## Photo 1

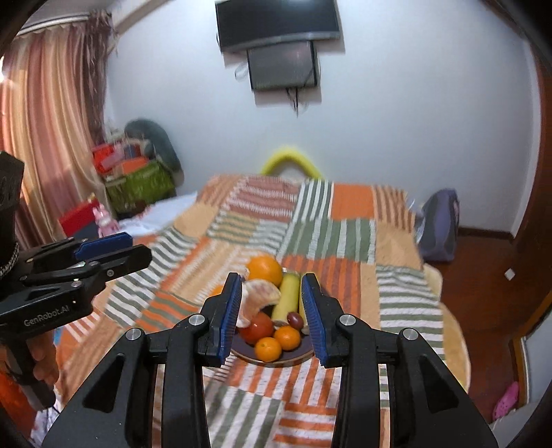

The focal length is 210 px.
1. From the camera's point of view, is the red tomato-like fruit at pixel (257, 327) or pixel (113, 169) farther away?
Looks like pixel (113, 169).
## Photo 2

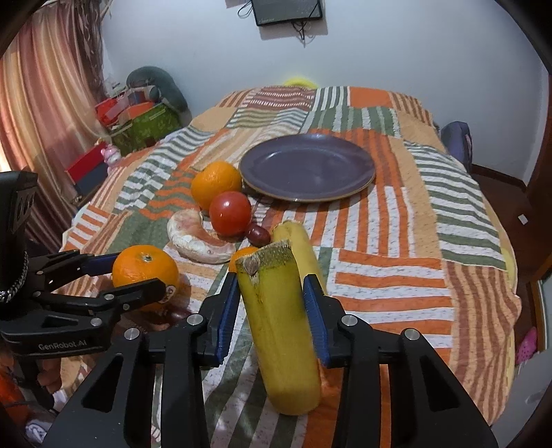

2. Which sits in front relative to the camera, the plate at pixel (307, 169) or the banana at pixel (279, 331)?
The banana is closer to the camera.
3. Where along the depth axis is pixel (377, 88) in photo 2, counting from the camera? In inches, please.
Roughly 38.7 inches from the viewpoint.
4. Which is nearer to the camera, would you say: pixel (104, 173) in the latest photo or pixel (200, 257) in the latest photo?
pixel (200, 257) in the latest photo
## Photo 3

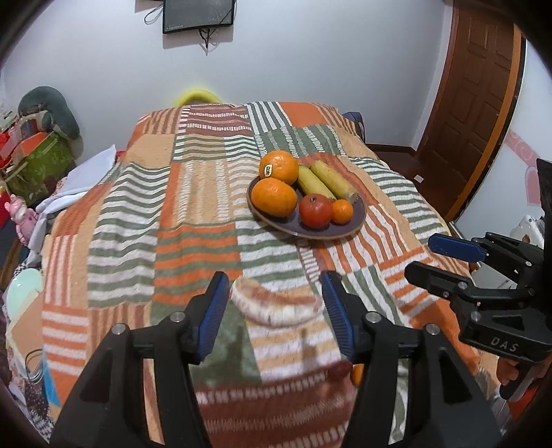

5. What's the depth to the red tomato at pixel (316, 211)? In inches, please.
It's 10.9 inches away.
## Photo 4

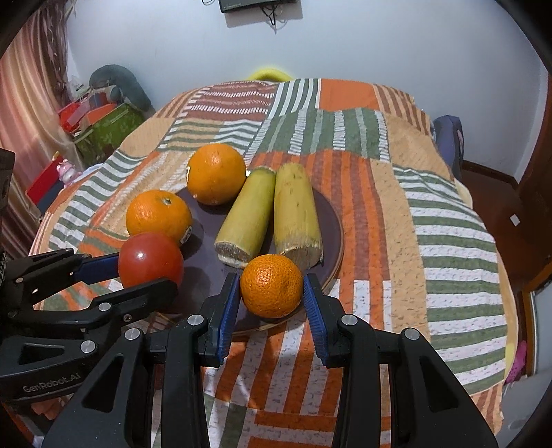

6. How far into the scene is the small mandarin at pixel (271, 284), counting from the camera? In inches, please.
Roughly 4.2 inches from the viewpoint.
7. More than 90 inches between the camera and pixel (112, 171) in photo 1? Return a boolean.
false
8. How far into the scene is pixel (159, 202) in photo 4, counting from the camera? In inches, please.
I'd say 6.5 inches.
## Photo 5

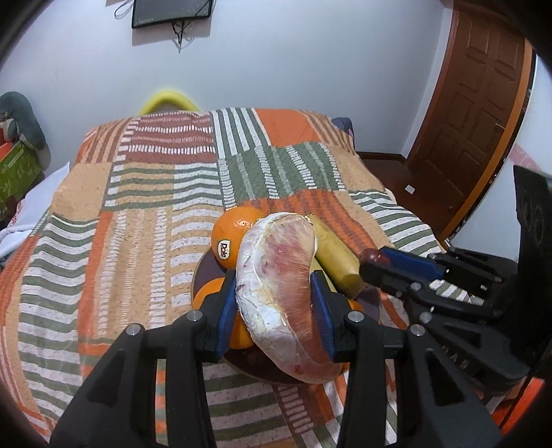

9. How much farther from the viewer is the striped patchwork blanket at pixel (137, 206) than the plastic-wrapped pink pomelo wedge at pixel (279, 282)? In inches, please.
by 6.1 inches
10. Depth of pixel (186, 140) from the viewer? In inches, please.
Depth: 14.7 inches.
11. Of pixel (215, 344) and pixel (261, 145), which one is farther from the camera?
Probably pixel (261, 145).
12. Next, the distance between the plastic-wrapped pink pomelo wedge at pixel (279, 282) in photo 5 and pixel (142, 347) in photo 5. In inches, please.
Just about 2.9 inches.
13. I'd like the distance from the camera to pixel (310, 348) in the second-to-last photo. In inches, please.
Roughly 5.2 inches from the viewpoint.
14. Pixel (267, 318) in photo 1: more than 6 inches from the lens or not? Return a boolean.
true
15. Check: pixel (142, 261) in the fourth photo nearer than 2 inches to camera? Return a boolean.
false
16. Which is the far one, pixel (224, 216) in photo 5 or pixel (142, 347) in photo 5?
Pixel (224, 216) in photo 5 is the farther one.
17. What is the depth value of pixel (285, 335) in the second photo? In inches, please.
Estimated at 3.7 inches.
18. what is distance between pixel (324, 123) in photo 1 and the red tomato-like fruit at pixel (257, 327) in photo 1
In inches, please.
About 48.3 inches apart.
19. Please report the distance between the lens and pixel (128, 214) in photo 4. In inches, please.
Its depth is about 6.4 inches.
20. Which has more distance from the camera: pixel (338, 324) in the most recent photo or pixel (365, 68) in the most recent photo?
That would be pixel (365, 68) in the most recent photo.
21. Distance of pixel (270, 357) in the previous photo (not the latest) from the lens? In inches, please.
Looks like 5.1 inches.
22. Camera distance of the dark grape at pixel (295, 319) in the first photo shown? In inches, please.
Roughly 11.0 inches.
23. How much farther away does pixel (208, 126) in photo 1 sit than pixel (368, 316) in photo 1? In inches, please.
By about 41.8 inches.
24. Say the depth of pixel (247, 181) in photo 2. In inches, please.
Its depth is about 10.3 inches.
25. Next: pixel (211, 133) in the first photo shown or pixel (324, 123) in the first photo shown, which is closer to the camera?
Closer: pixel (324, 123) in the first photo shown
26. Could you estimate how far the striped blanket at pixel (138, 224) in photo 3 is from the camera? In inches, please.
10.6 inches from the camera.
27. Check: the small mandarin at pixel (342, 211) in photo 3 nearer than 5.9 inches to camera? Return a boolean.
false
